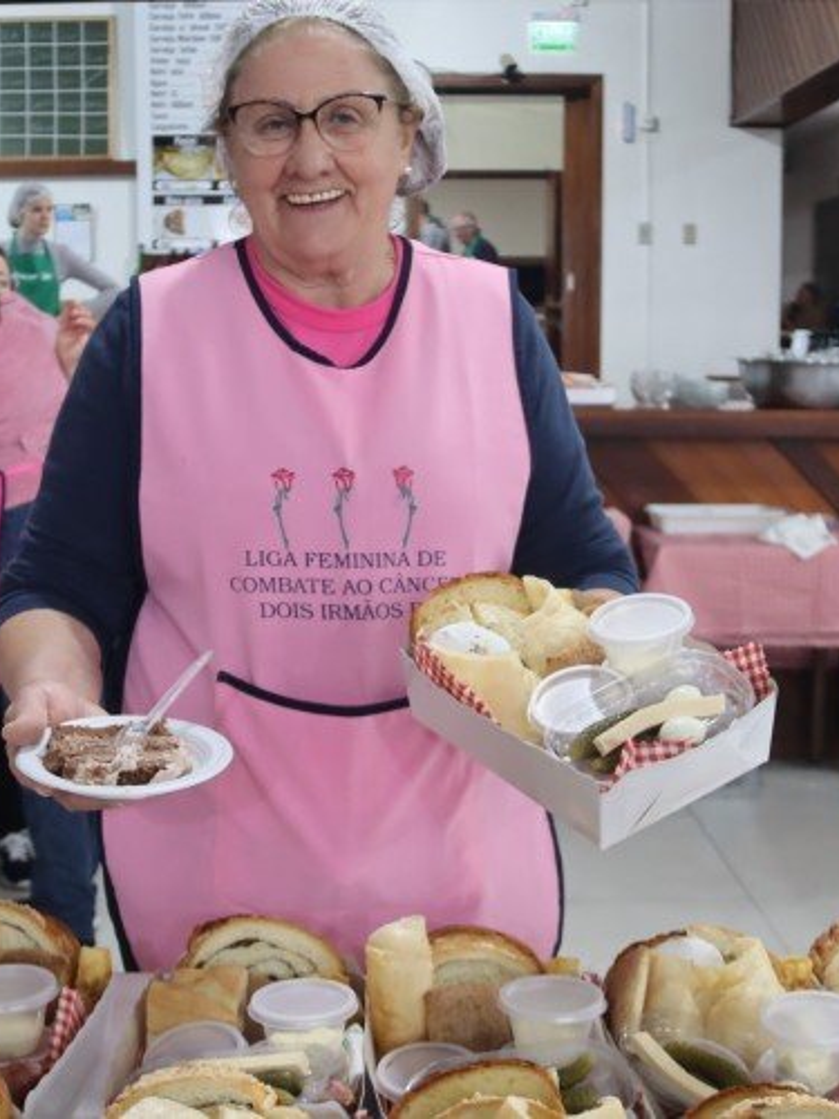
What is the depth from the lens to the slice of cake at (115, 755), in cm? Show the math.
Edges: (42, 755), (188, 755)
True size across the view ≈ 11.3 cm
Size in pixels = 188 - 42 = 146 px
Focal length ≈ 1580 px
Distance from the camera = focal length * true size / size in pixels = 1580 * 11.3 / 146 = 122.3 cm
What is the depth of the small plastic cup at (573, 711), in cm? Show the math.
Edges: (542, 745), (620, 675)
True size across the view ≈ 7.9 cm
Size in pixels = sqrt((620 - 542)^2 + (745 - 675)^2) = 105 px
Distance from the camera = focal length * true size / size in pixels = 1580 * 7.9 / 105 = 118.9 cm
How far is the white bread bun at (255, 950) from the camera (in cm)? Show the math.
Edges: (187, 945), (351, 973)
True size across the view ≈ 12.8 cm
Size in pixels = sqrt((351 - 187)^2 + (973 - 945)^2) = 166 px
Distance from the camera = focal length * true size / size in pixels = 1580 * 12.8 / 166 = 121.8 cm
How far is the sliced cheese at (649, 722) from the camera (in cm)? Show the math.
Edges: (594, 740), (725, 697)
True size across the view ≈ 9.7 cm
Size in pixels = sqrt((725 - 594)^2 + (740 - 697)^2) = 138 px
Distance from the camera = focal length * true size / size in pixels = 1580 * 9.7 / 138 = 111.1 cm
